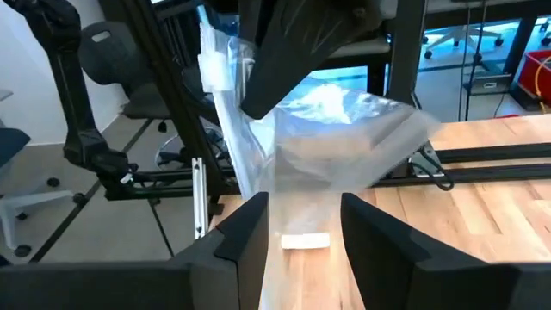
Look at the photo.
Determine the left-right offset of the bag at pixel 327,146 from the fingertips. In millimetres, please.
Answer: For the bag at pixel 327,146: 15 millimetres to the right.
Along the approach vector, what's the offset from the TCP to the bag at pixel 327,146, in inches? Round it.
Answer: 2 inches along the approach axis.
